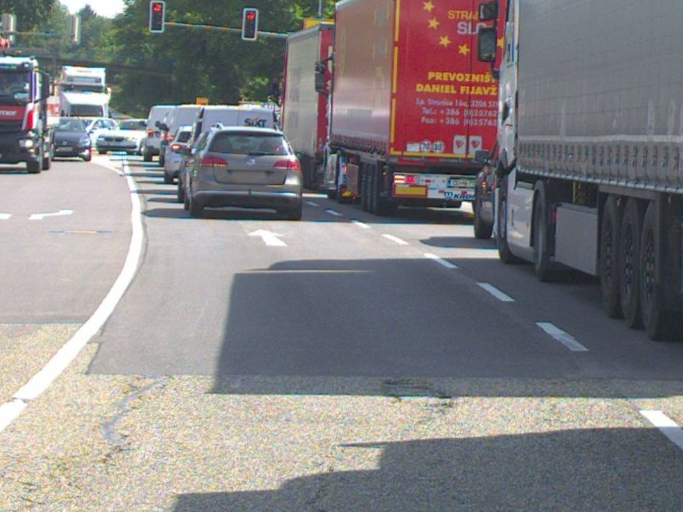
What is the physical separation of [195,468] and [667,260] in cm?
939

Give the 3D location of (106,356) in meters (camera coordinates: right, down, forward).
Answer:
(-1.55, 0.66, 19.52)

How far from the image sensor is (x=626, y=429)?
15.3 meters

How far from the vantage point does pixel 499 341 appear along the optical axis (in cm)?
2128

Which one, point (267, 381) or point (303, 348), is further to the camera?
point (303, 348)

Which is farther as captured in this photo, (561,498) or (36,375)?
(36,375)

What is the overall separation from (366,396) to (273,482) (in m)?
4.05

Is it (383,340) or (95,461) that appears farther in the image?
(383,340)

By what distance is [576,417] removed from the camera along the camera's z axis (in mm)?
15998

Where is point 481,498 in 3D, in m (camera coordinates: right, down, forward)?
(0.59, 1.01, 12.38)

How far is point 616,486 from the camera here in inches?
509

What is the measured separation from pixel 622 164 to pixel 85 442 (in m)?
10.9

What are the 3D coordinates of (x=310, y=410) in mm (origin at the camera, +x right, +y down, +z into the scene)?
(-167, 830, 16029)

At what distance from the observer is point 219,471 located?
43.1 feet

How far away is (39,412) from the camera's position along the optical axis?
15.7m

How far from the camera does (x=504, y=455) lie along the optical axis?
14.0m

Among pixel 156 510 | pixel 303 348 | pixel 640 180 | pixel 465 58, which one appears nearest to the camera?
pixel 156 510

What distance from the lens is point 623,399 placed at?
1703 centimetres

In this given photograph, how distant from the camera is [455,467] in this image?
1346 cm

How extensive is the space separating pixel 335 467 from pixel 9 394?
3.77 m

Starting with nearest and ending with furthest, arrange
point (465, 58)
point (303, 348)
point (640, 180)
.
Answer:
point (303, 348)
point (640, 180)
point (465, 58)

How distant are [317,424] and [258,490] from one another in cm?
286

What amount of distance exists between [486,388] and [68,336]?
172 inches
